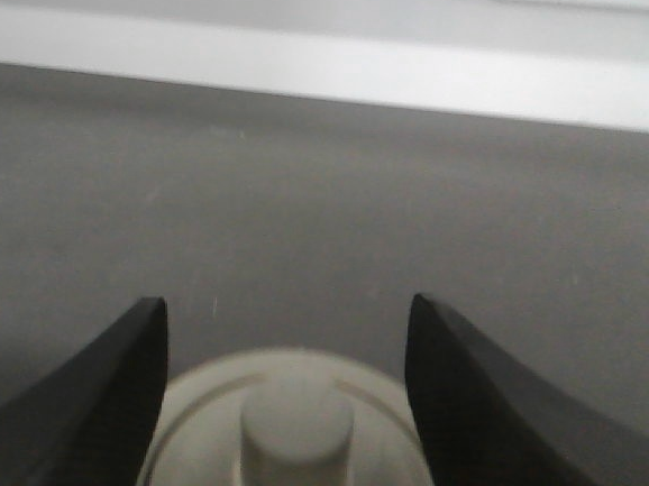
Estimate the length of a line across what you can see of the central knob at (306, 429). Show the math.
Physical span ≈ 2.3 cm
Endpoints: (241, 429), (352, 429)
Span in pixels = 352 - 241 = 111 px
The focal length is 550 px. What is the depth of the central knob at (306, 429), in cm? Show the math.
Distance from the camera = focal length * physical span / span in pixels = 550 * 2.3 / 111 = 11.4 cm
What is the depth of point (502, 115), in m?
0.612
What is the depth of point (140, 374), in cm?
9.5
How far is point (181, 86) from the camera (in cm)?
64.3
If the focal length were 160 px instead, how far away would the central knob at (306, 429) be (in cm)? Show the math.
Distance from the camera = focal length * physical span / span in pixels = 160 * 2.3 / 111 = 3.3 cm
